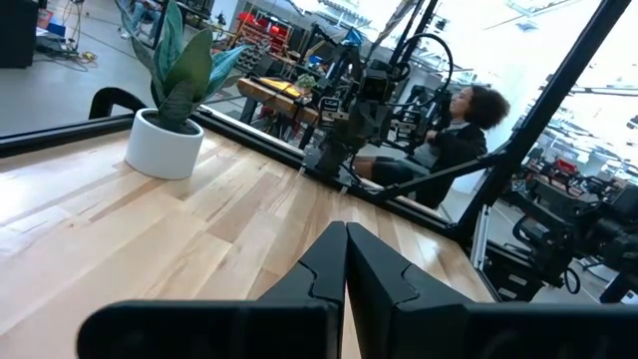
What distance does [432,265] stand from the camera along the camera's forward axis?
606mm

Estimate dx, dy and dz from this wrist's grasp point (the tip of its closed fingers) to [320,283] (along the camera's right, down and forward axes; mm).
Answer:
(-10, 1, -46)

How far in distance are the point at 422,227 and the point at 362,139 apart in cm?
26.0

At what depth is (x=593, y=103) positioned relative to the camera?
3947 mm

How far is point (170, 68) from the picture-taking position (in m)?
0.427

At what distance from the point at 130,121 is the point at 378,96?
470 millimetres

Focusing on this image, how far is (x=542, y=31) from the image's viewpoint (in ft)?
14.285

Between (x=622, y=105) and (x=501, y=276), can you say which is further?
(x=622, y=105)

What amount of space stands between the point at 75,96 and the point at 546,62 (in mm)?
5557

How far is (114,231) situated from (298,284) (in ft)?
1.155

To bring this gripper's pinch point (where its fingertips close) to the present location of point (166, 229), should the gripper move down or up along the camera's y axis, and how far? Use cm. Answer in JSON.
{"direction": "down", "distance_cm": 3.7}

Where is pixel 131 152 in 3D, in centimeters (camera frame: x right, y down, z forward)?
(-27.9, -4.5, 47.0)

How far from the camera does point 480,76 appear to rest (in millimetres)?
4746

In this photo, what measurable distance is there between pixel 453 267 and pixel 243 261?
443 millimetres

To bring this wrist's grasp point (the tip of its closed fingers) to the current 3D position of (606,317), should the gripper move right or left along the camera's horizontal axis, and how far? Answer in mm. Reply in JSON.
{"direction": "right", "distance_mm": 22}

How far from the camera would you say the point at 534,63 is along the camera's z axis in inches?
175.04

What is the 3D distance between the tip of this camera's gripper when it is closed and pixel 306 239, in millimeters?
394

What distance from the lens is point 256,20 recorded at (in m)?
4.428

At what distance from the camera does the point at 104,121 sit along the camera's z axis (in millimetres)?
531

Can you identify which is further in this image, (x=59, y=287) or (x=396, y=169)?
(x=396, y=169)

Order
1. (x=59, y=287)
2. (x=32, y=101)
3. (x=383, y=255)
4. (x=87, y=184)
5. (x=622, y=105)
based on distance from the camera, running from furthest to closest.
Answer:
(x=622, y=105)
(x=32, y=101)
(x=87, y=184)
(x=59, y=287)
(x=383, y=255)

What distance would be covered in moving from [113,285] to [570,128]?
5188 mm

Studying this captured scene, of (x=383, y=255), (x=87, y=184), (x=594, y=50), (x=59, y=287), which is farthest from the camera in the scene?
(x=594, y=50)

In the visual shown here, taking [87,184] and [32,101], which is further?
[32,101]

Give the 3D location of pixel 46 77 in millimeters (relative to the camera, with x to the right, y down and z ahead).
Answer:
(-2475, -947, 2873)

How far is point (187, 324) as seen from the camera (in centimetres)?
3.4

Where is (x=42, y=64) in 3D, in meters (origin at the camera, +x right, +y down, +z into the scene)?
(-2.734, -1.158, 3.130)
